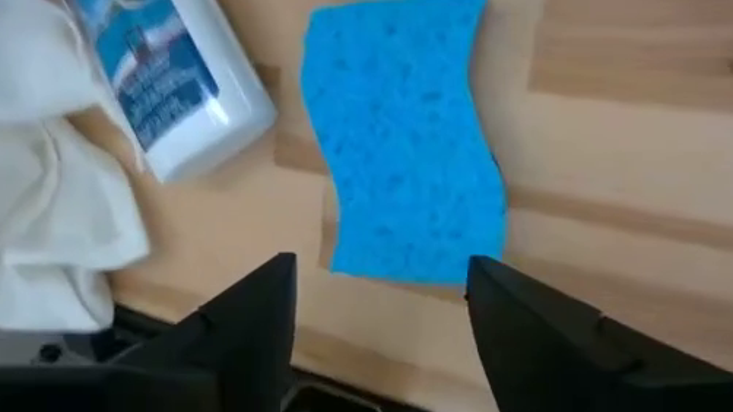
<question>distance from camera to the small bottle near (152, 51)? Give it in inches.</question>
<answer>I'd say 7 in.</answer>
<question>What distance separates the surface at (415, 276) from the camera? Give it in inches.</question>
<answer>7 in or so.</answer>
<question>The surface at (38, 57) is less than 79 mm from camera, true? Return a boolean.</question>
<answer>false</answer>
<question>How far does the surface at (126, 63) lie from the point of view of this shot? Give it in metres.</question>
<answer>The camera is 0.18 m from the surface at (126, 63).</answer>
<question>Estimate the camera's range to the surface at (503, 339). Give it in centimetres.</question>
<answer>The surface at (503, 339) sits about 9 cm away.</answer>
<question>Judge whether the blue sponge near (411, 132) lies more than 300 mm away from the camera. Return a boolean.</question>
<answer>false</answer>
